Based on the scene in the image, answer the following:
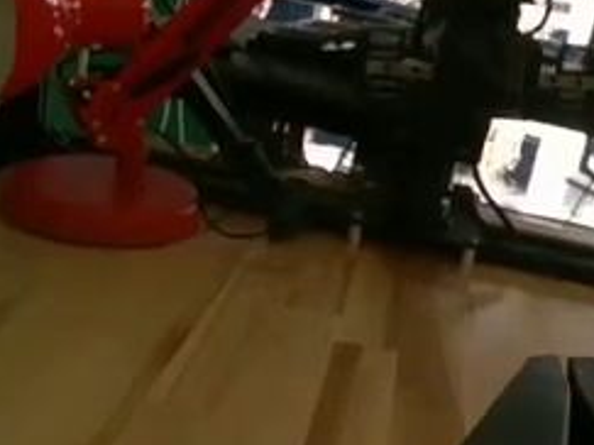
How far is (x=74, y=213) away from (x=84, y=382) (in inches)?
8.33

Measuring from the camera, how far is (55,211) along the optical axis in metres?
0.65

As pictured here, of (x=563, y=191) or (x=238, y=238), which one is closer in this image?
(x=238, y=238)

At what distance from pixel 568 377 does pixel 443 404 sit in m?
0.41

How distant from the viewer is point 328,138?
1126mm

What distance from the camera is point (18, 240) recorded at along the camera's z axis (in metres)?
0.63

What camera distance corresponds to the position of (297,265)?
2.177 ft

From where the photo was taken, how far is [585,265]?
737mm

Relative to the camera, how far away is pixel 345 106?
111.4 cm

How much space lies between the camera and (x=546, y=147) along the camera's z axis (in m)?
3.23

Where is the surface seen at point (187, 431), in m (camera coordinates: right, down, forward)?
(-0.054, 0.108, 0.429)

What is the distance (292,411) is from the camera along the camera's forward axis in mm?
458

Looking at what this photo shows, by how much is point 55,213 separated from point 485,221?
1.299 ft

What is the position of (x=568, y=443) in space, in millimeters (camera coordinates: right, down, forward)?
(27, 22, 75)

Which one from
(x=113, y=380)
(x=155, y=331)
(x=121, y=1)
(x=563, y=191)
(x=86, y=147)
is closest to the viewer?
(x=113, y=380)

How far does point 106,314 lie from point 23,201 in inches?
6.45

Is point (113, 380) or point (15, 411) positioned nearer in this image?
point (15, 411)

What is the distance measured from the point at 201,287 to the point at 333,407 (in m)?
0.17

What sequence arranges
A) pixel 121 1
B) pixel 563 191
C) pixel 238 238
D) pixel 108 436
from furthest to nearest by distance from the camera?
pixel 563 191
pixel 238 238
pixel 121 1
pixel 108 436

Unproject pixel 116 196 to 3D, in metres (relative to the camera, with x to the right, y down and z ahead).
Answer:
(-0.135, -0.019, 0.673)

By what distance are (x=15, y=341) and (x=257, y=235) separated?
25.6 centimetres

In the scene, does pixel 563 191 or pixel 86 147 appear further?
pixel 563 191

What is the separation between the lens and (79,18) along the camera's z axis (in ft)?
1.91
